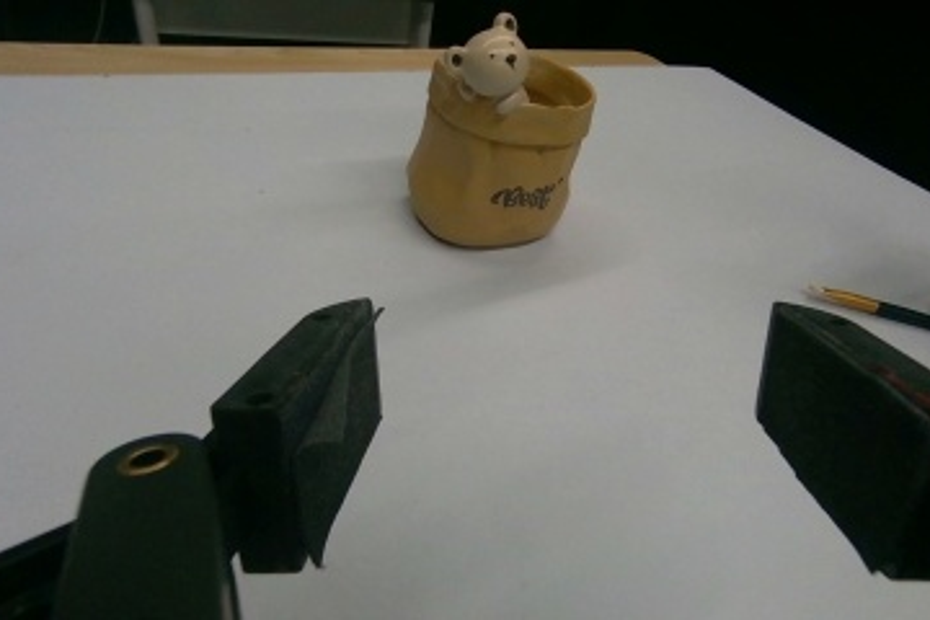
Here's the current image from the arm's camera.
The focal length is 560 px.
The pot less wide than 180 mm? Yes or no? Yes.
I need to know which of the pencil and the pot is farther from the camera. The pencil.
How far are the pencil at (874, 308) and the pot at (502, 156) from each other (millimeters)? 240 mm.
